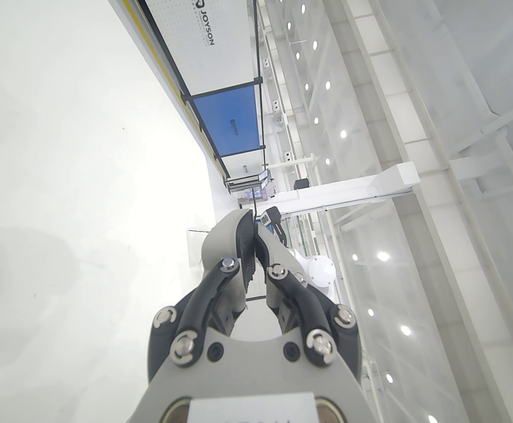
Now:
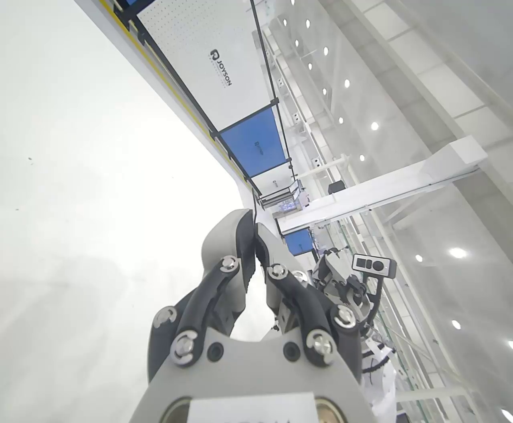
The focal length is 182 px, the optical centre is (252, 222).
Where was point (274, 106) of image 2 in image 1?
[256, 86]
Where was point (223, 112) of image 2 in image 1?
[200, 75]
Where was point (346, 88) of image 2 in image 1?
[326, 90]
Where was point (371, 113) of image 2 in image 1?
[342, 121]
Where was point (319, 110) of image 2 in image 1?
[298, 104]
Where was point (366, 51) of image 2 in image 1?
[351, 58]
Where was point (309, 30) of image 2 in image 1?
[303, 16]
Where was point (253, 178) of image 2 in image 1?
[223, 158]
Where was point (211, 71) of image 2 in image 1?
[193, 20]
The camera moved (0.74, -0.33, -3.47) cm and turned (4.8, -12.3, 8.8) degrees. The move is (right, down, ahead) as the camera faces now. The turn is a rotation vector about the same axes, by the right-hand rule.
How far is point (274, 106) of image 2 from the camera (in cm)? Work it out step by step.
In image 1: (256, 86)
Lens distortion: small
Without the rotation = (256, 86) rotated by (-4.8, 12.3, -8.8) degrees = (275, 105)
Parallax in x = 275 - 274 = 1 px, too small to triangulate
Depth by eye ≈ 240.7 cm
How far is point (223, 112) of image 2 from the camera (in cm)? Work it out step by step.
In image 1: (200, 75)
Lens distortion: small
Without the rotation = (200, 75) rotated by (-4.8, 12.3, -8.8) degrees = (224, 110)
Parallax in y = 110 - 112 = -2 px, too small to triangulate
Depth by eye ≈ 228.0 cm
